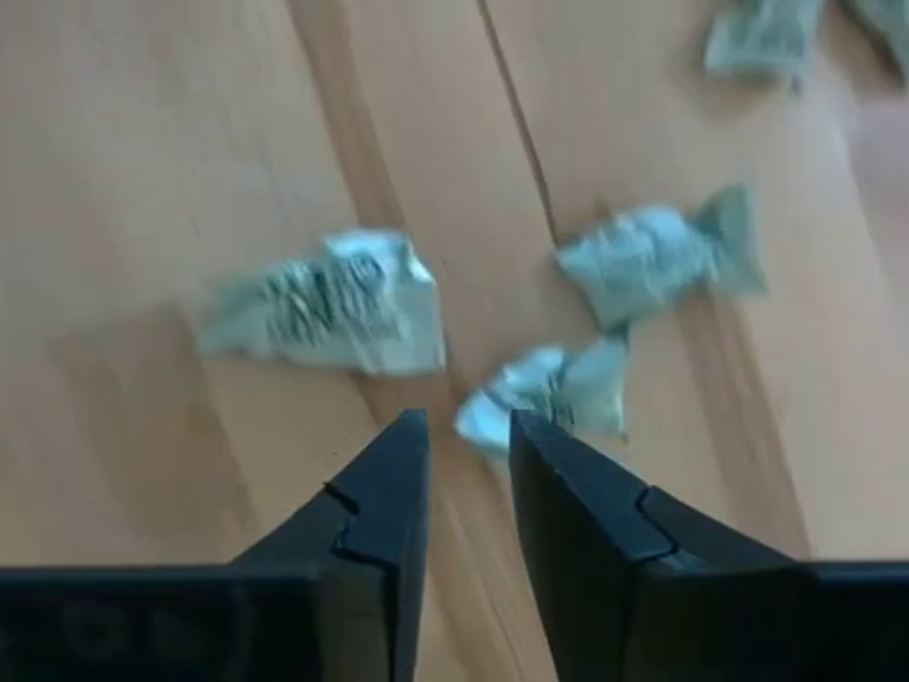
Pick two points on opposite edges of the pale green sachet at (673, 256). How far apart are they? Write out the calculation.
Real size: about 4.3 cm
Edges: (575, 281), (755, 236)
Size in the image = sqrt((755 - 575)^2 + (281 - 236)^2) = 186 px
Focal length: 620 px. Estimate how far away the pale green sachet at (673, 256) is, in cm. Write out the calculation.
Depth = focal length * real size / size in the image = 620 * 4.3 / 186 = 14.3 cm
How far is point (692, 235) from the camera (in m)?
0.144
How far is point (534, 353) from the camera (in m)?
0.150
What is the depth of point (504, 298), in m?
0.149
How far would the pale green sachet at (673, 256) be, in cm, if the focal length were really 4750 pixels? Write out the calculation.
Depth = focal length * real size / size in the image = 4750 * 4.3 / 186 = 109.8 cm
